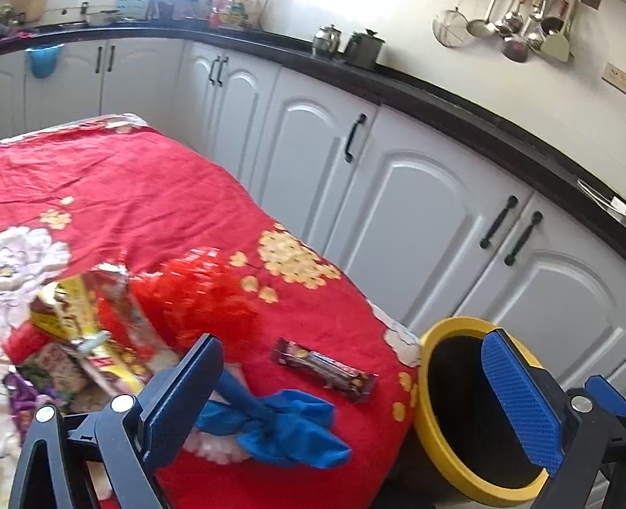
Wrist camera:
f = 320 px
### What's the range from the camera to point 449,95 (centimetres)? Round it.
102 cm

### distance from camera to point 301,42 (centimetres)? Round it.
114 cm

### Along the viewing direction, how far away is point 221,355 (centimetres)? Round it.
11 cm

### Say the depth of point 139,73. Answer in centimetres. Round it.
120 cm

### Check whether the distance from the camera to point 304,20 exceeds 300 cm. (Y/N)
N

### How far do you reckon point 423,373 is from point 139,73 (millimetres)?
1656 mm

